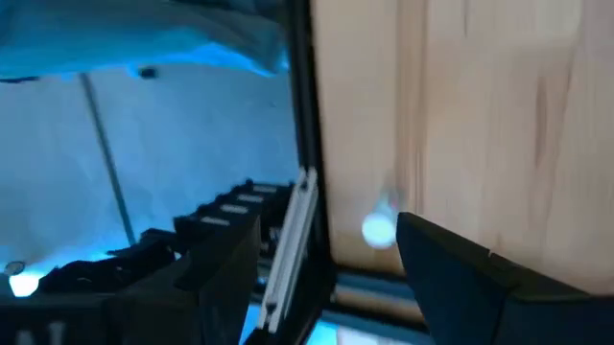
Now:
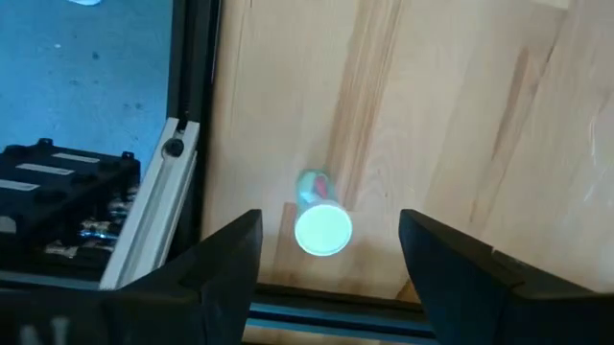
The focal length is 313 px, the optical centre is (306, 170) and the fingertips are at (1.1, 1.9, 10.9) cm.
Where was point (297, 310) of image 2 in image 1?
[389, 284]
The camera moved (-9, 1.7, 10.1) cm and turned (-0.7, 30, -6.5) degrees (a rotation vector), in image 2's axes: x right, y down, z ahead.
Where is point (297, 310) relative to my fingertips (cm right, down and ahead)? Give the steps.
Match in image 1: (389, 284)
Lens distortion: small
Without the rotation = (389, 284) rotated by (0.7, -30, 6.5) degrees = (208, 280)
Shift in x = 208 - 297 = -89 px
Pixels from centre = 208 - 306 = -98 px
Depth = (focal length × move right - pixels from centre × move ahead) / shift = (313 × (-9) - (-98) × 10.1) / (-89) = (-2817 - (-989.8)) / (-89) = -1827.2 / (-89) = 20.5 cm
Right of the camera = (x - centre x) × depth / focal length = (297 - 306) × 20.5 / 313 = -0.6 cm
Down from the camera = (y - centre y) × depth / focal length = (310 - 170) × 20.5 / 313 = 9.2 cm
From the fingertips = (right, down, depth) - fingertips = (-0.6, 9.2, 20.5) - (1.1, 1.9, 10.9) = (-1.7, 7.3, 9.6) cm
If I closed now, would that point be between the fingertips? no
